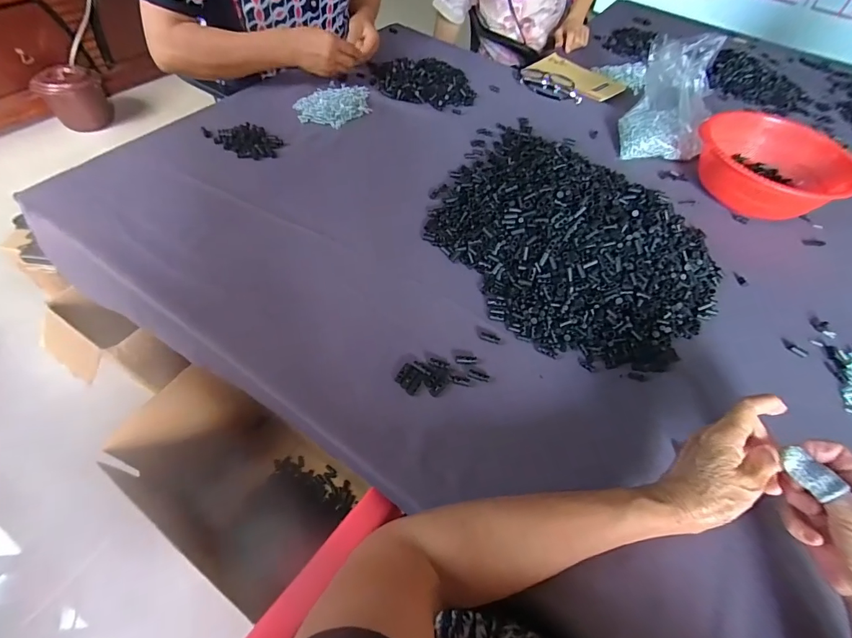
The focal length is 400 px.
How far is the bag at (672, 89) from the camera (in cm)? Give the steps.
Endpoints: (699, 35), (671, 160)
Real span ≈ 22.4 cm
Span in pixels = sqrt((699 - 671)^2 + (160 - 35)^2) = 128 px
Distance = focal length * real span / span in pixels = 400 * 22.4 / 128 = 70.0 cm
